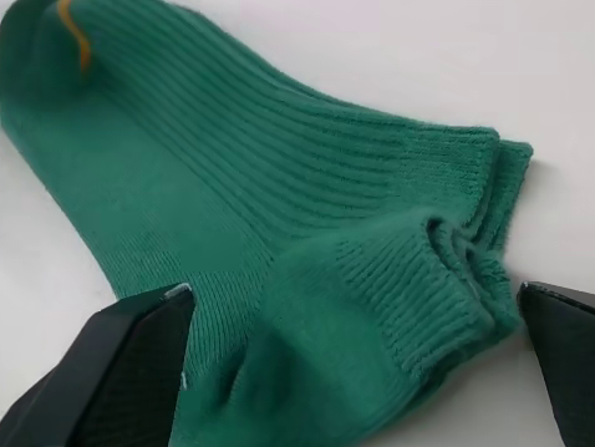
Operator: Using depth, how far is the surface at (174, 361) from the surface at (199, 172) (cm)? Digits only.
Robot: 8
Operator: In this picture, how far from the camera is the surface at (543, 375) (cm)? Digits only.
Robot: 9
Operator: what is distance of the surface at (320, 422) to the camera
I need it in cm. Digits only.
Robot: 10
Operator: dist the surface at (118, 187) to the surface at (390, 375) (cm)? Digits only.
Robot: 11
